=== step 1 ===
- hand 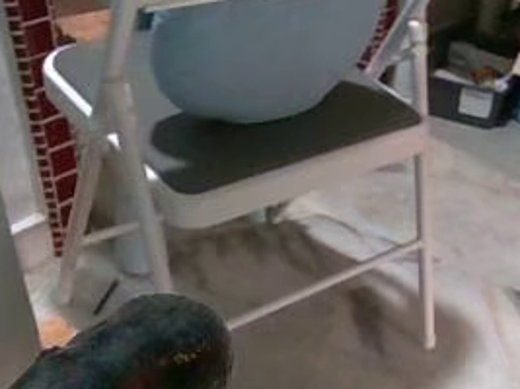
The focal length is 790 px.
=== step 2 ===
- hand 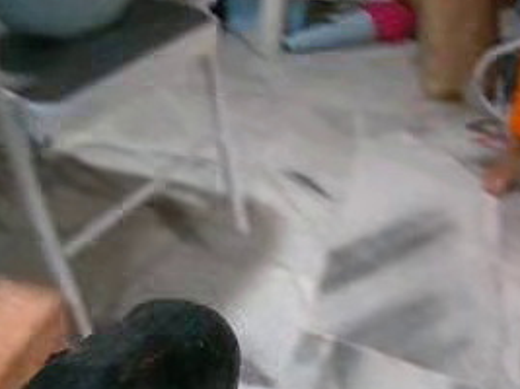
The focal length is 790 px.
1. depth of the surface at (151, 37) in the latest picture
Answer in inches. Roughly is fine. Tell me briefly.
Roughly 45 inches from the viewpoint.
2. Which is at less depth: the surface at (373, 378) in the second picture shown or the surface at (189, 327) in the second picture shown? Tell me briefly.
The surface at (189, 327) in the second picture shown is closer to the camera.
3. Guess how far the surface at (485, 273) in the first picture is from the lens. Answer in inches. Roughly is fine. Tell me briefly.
54 inches.
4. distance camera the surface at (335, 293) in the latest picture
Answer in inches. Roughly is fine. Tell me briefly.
Approximately 52 inches.
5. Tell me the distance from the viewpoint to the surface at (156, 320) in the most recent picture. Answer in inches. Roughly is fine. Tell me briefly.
That's 4 inches.
